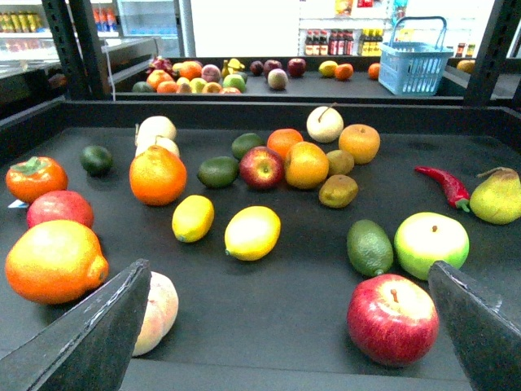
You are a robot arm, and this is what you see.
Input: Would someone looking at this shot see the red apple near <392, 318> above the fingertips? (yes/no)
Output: No.
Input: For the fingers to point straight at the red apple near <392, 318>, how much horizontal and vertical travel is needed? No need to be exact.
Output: Jog 108 millimetres right and 163 millimetres down.
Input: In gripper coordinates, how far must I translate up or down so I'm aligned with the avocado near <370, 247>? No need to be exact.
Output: It's 188 millimetres down.
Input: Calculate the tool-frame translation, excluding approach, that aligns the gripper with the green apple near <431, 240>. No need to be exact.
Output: Shift 200 millimetres right and 171 millimetres down.
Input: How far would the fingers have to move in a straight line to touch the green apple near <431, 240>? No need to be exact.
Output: I'd put it at 356 millimetres.
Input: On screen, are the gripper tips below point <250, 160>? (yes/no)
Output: Yes.
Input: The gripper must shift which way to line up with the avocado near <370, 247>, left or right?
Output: Right, I think.
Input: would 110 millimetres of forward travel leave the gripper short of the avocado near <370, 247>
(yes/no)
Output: Yes.
